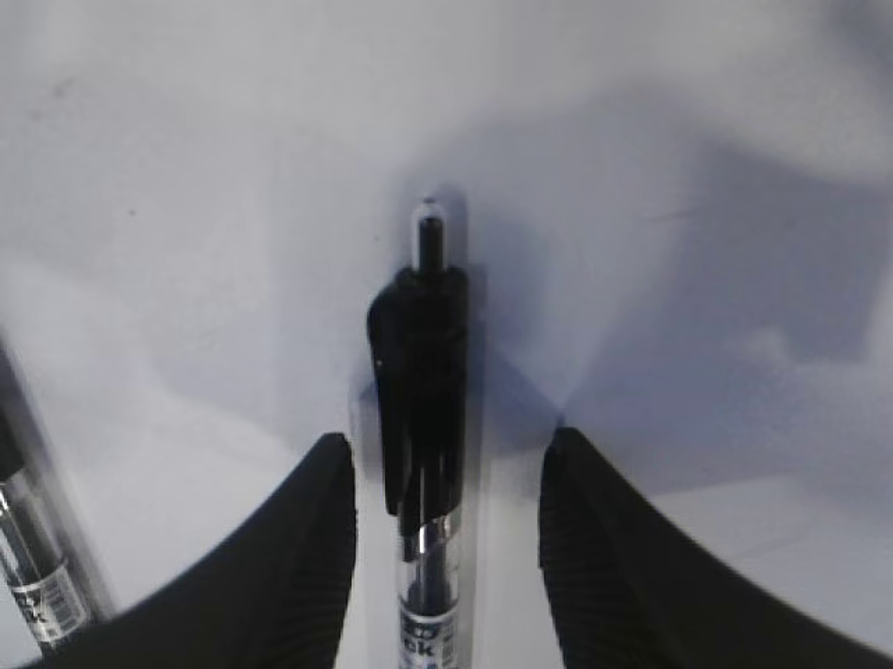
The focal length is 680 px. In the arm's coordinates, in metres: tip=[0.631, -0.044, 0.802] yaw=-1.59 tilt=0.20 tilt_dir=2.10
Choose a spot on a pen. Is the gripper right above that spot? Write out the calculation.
Pen: pixel (416, 324)
Going straight down, the gripper lands at: (442, 451)
Offset right in the image ≈ -0.004 m
Offset up in the image ≈ 0.028 m
Image right, in the arm's axes = (cos(yaw), sin(yaw)) = (cos(-1.59), sin(-1.59)) = (-0.019, -1.000)
Image up, in the arm's axes = (-sin(yaw), cos(yaw)) = (1.000, -0.019)
Move = offset right * image right + offset up * image up = -0.004 * (-0.019, -1.000) + 0.028 * (1.000, -0.019) = (0.028, 0.003) m
Target = tip + move = (0.631, -0.044) + (0.028, 0.003) = (0.659, -0.041) m
Length of the move = sqrt(0.028^2 + 0.003^2) = 0.028 m
Lined up (within 0.02 m)? 0.028 >= 0.02, so no
